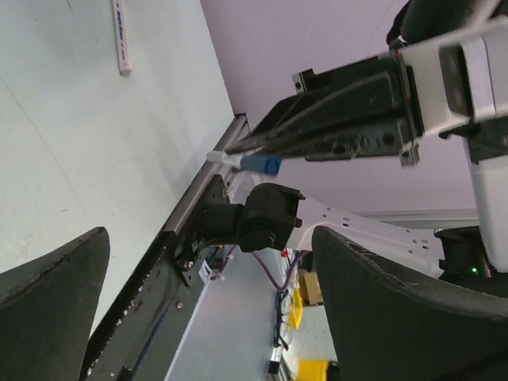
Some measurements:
**With the camera's rightward direction counted as positive, is the sideways correction the gripper needs to line up with the white marker at (x=121, y=27) positive or negative?**
Negative

**With image x growing to the right, if the target is the white marker at (x=121, y=27) and the gripper is at the stubby blue pen cap at (x=259, y=163), is the error (target x minus gripper x) negative or positive?**
Negative

**In a depth map from this camera where larger values mean farther, would the white marker at (x=121, y=27) have a larger value than the stubby blue pen cap at (x=259, y=163)?**
Yes

**Zoomed in at the bottom of this image and scrolling up, which of the stubby blue pen cap at (x=259, y=163) or the white marker at (x=121, y=27) comes into view first?**
The stubby blue pen cap

